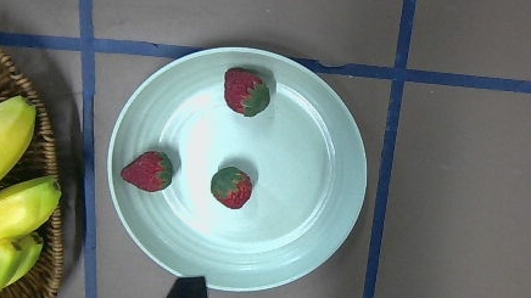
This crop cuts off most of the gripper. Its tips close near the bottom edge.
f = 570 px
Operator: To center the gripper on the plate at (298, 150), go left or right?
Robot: left
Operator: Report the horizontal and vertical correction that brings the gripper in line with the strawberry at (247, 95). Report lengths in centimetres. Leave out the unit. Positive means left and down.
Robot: 8.2, -2.3
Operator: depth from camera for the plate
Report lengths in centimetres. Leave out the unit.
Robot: 45.3
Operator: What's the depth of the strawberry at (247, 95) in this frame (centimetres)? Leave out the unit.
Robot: 41.3
